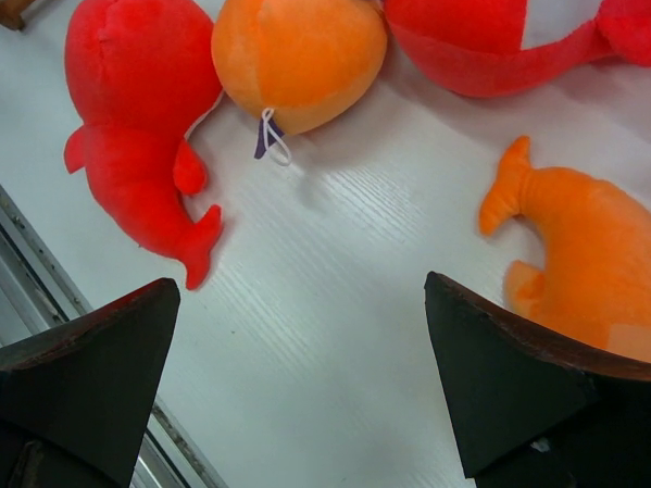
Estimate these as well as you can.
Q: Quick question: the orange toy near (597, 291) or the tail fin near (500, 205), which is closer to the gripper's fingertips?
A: the orange toy
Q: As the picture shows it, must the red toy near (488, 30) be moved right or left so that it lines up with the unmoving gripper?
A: left
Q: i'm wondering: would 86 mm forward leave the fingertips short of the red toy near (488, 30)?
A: yes
